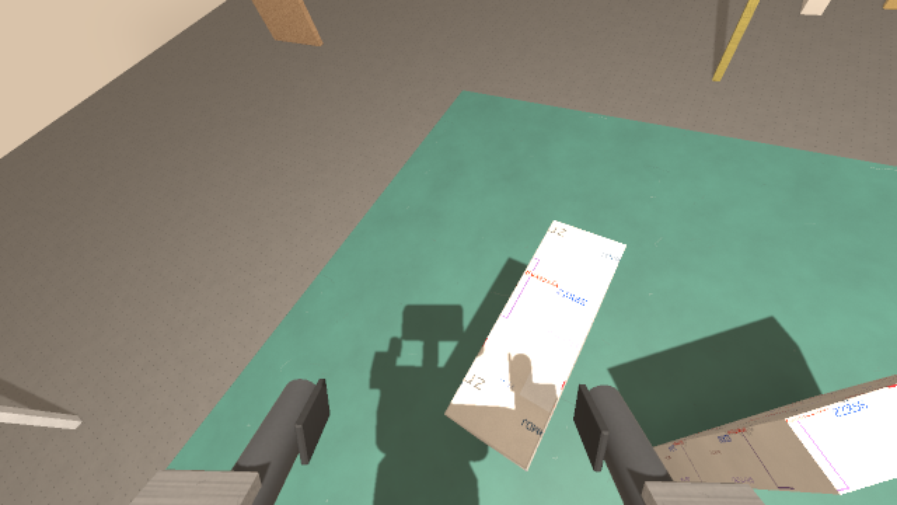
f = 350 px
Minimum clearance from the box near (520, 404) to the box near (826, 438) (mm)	89
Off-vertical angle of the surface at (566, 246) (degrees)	90
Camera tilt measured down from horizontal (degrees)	56
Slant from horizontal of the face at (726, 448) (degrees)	90
